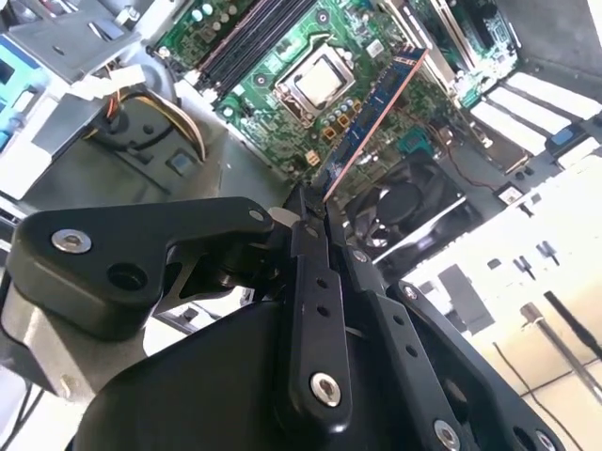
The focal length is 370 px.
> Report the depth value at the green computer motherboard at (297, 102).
Approximately 35.3 cm
